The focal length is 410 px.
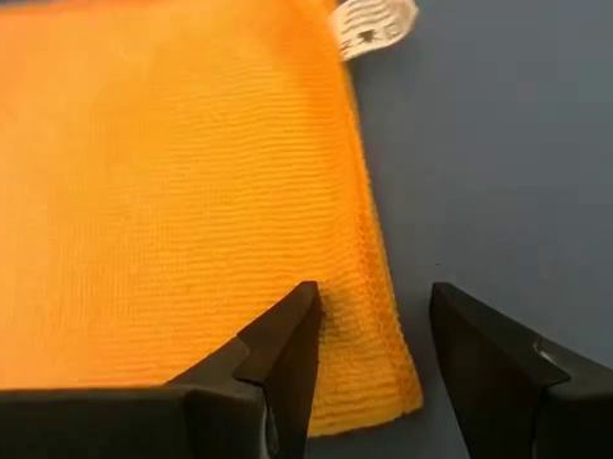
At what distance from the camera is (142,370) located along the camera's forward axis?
0.11 metres

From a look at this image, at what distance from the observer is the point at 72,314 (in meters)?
0.12

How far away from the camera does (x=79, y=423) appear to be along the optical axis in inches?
1.47

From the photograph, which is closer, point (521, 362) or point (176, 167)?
point (521, 362)

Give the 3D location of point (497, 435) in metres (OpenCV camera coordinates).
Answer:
(0.033, 0.036, 0.069)

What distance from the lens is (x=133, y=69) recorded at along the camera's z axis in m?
0.14

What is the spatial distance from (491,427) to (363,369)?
0.04m

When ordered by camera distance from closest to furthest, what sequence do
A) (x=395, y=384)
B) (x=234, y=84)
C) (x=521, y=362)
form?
(x=521, y=362)
(x=395, y=384)
(x=234, y=84)

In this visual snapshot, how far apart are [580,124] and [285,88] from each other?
9.1cm

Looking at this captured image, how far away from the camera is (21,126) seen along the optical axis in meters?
0.14

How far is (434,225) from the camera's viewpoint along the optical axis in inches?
4.47

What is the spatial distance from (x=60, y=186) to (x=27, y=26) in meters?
0.06

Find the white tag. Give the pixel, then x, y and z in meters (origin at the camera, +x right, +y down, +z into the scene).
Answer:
(372, 24), at (0.021, -0.064, 0.128)

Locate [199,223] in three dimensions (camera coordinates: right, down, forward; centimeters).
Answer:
(-3.1, -0.2, 12.4)

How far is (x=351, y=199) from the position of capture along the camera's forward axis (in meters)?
0.12

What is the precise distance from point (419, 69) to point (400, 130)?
0.074ft

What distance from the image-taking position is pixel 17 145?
0.14 metres

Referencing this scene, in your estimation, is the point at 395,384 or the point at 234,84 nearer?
the point at 395,384
